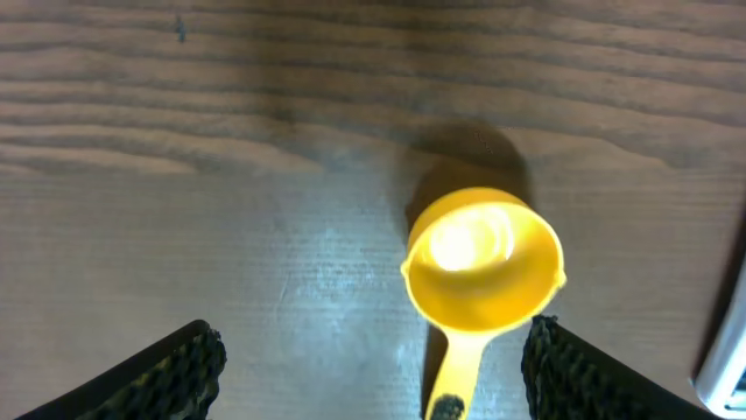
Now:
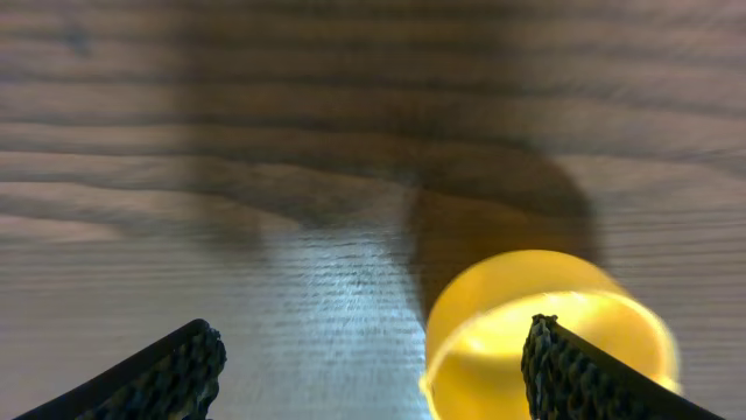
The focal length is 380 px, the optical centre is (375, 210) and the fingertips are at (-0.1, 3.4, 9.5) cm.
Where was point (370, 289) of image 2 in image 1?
[370, 218]
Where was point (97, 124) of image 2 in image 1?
[188, 89]
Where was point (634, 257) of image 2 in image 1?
[553, 202]
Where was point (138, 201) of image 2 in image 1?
[210, 145]
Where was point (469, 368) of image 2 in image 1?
[435, 278]
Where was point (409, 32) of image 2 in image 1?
[405, 37]
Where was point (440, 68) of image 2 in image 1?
[424, 63]
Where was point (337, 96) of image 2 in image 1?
[355, 79]
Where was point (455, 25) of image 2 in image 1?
[436, 34]
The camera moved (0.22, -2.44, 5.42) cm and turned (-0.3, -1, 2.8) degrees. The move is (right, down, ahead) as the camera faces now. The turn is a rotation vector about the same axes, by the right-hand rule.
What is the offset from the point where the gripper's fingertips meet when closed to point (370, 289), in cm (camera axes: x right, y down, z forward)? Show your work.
Match in image 1: (370, 218)
Lens distortion: small
Corrected for the turn = (370, 218) rotated by (0.3, 1, -2.8) degrees = (377, 216)
Shift in y = 216 - 289 = -73 px
Pixels from centre = 216 - 210 = 6 px
Depth = (focal length × move down - pixels from centre × move ahead) / shift = (380 × (-2.44) - 6 × 5.42) / (-73) = (-927.2 - 32.52) / (-73) = -959.72 / (-73) = 13.1 cm
Right of the camera = (x - centre x) × depth / focal length = (370 - 375) × 13.1 / 380 = -0.2 cm
Down from the camera = (y - centre y) × depth / focal length = (289 - 210) × 13.1 / 380 = 2.7 cm
Offset = (right, down, depth) - fingertips = (-0.2, 2.7, 13.1) - (-0.1, 3.4, 9.5) = (-0.1, -0.7, 3.6) cm
Between the fingers? no
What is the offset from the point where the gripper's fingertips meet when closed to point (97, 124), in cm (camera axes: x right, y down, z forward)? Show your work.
Match in image 1: (188, 89)
Lens distortion: small
Corrected for the turn = (188, 89) rotated by (0.3, 1, -2.8) degrees = (190, 97)
Shift in x = 190 - 97 = 93 px
Pixels from centre = 190 - 375 = -185 px
Depth = (focal length × move right - pixels from centre × move ahead) / shift = (380 × 0.22 - (-185) × 5.42) / 93 = (83.6 - (-1002.7)) / 93 = 1086.3 / 93 = 11.7 cm
Right of the camera = (x - centre x) × depth / focal length = (97 - 375) × 11.7 / 380 = -8.6 cm
Down from the camera = (y - centre y) × depth / focal length = (124 - 210) × 11.7 / 380 = -2.6 cm
Offset = (right, down, depth) - fingertips = (-8.6, -2.6, 11.7) - (-0.1, 3.4, 9.5) = (-8.5, -6.0, 2.2) cm
Between the fingers? no
